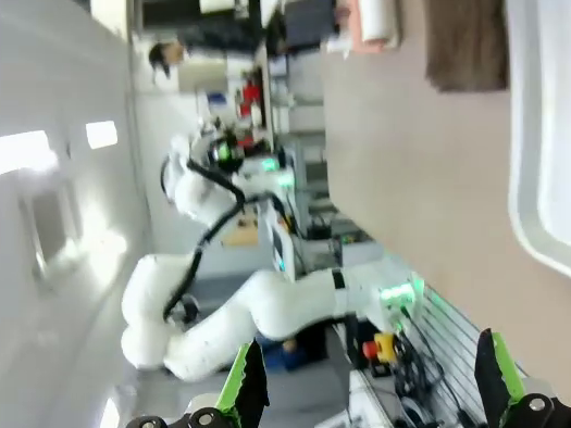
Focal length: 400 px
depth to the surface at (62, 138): 3218 millimeters
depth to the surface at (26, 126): 2533 millimeters
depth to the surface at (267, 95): 2136 millimeters
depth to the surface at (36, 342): 2255 millimeters
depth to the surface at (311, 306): 855 millimeters
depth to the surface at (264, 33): 2109 millimeters
